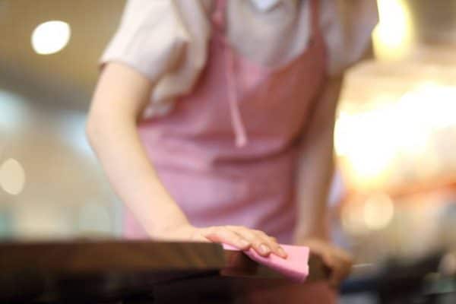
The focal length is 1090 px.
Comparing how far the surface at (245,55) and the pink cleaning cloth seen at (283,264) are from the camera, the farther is the surface at (245,55).
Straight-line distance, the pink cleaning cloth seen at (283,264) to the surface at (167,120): 2 ft.
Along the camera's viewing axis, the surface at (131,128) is 6 ft out.
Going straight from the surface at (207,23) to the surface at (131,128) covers 1 ft.
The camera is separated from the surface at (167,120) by 8 ft.
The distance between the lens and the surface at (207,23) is 7 ft.
